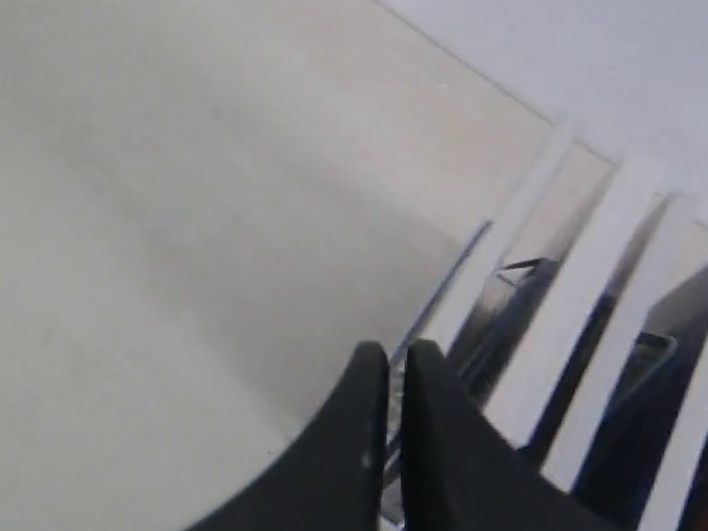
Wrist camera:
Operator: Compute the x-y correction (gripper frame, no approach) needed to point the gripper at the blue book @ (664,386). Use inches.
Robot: right 4.4 inches, down 3.4 inches
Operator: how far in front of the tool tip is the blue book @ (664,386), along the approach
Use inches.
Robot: 4.7 inches
